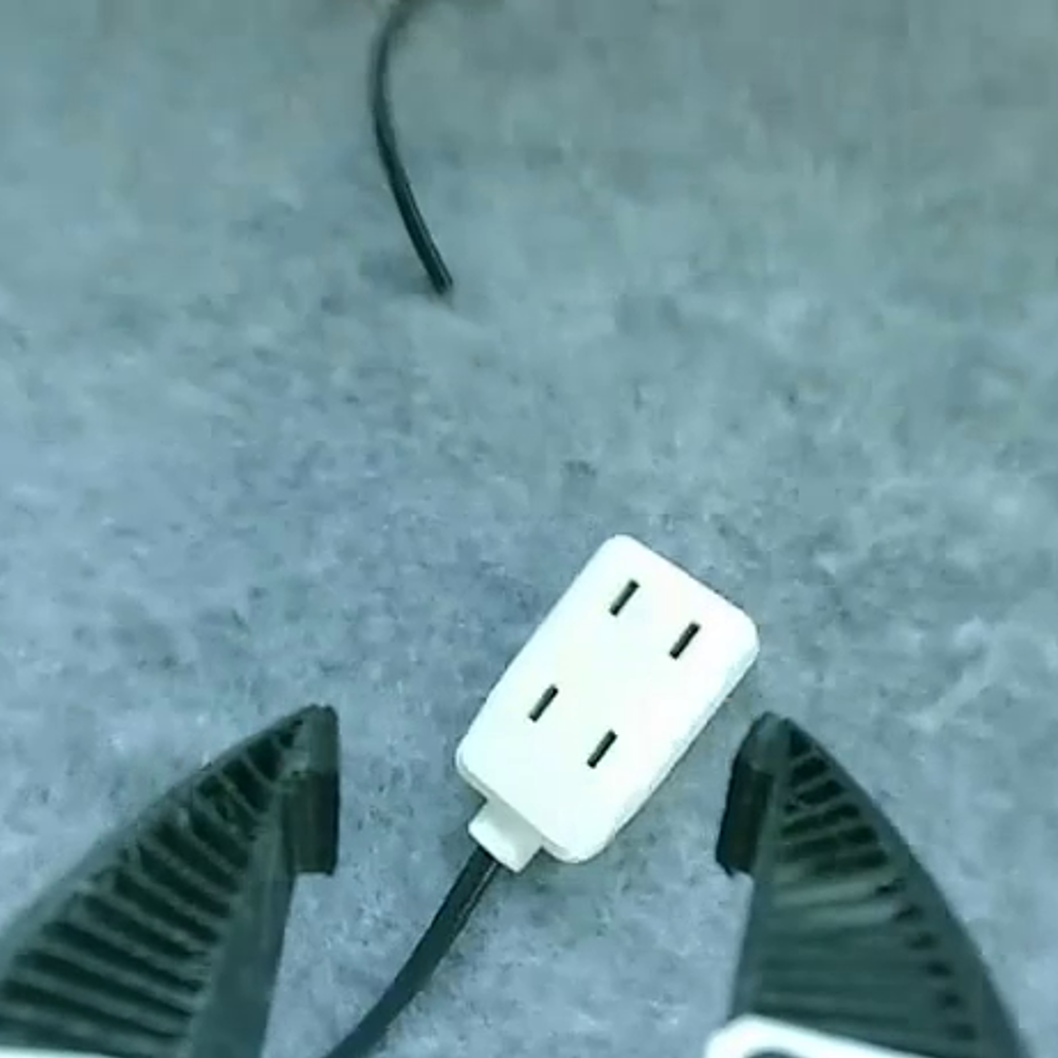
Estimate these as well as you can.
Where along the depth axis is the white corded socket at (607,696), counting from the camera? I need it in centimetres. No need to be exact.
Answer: 17 cm.
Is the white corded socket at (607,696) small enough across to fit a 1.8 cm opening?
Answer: No.
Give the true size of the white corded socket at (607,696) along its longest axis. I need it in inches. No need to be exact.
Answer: 2 in.
